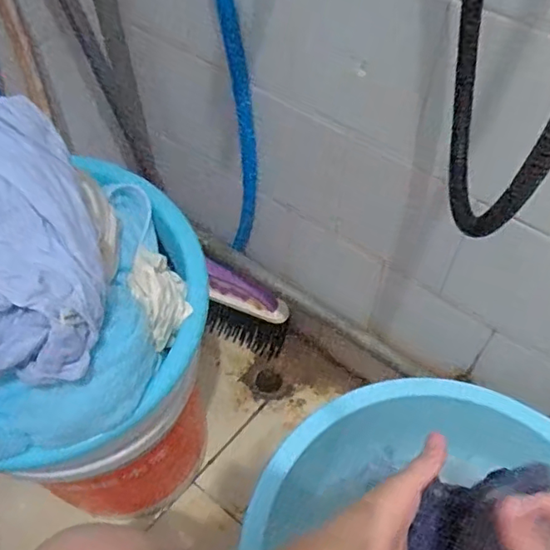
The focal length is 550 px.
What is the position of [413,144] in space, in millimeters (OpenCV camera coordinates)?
(129, -114, 567)

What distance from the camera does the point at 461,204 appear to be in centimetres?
45.0

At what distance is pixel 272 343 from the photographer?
3.160 feet

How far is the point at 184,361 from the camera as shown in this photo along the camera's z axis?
513mm

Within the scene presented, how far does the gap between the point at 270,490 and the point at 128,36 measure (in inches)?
22.49

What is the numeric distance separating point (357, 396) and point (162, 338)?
0.616ft

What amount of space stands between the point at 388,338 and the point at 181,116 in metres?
0.41

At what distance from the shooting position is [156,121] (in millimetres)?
796

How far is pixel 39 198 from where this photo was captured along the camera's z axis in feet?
1.38

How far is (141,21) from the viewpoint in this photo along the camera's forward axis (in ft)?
2.37

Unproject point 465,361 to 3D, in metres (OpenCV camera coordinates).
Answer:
(0.240, 0.116, 0.703)

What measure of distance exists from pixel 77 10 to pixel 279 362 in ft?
1.85

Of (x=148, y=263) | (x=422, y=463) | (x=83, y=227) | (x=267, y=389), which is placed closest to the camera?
(x=422, y=463)

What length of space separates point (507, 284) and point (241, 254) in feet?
1.34

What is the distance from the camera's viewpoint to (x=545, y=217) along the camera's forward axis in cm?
51.3

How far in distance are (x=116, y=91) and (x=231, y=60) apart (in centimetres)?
18.6

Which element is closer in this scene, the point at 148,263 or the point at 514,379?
the point at 148,263

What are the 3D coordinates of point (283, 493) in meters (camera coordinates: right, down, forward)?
(0.007, 0.189, 0.446)

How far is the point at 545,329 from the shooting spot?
598mm

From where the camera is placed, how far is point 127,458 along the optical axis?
0.55 m

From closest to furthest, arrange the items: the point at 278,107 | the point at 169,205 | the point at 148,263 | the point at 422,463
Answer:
the point at 422,463 → the point at 148,263 → the point at 169,205 → the point at 278,107

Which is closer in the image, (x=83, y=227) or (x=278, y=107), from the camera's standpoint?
(x=83, y=227)
